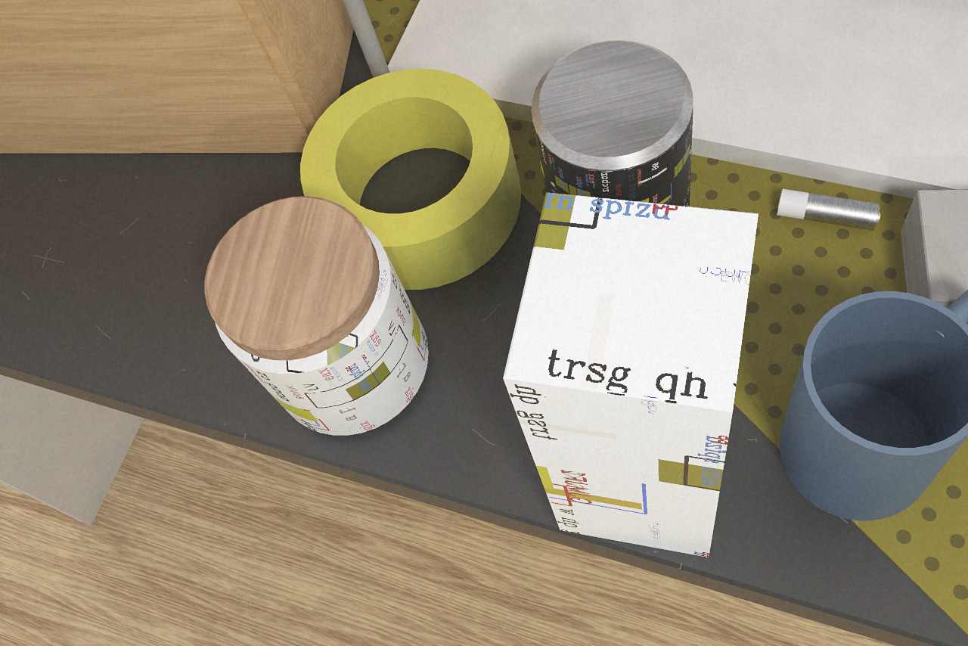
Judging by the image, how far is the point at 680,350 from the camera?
0.310 meters

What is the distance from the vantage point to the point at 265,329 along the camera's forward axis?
43.6cm

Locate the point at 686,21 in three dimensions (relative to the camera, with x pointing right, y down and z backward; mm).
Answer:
(119, -177, -589)

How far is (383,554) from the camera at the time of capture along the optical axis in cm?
131.9

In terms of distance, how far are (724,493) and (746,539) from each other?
0.079 ft

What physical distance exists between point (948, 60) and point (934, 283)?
6.13 inches

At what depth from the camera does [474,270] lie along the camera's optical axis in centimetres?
55.6

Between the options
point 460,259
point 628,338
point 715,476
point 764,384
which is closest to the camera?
point 628,338

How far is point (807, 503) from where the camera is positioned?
47.3cm

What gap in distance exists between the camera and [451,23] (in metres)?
0.618

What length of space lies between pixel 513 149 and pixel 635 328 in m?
0.293

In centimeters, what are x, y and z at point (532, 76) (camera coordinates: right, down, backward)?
(2.8, -14.5, -59.0)

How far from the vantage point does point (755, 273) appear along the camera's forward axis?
1.732 ft

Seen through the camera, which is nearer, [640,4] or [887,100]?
[887,100]

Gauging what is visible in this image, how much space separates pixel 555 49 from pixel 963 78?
8.88 inches

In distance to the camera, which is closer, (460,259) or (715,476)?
(715,476)

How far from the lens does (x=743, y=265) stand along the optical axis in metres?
0.319
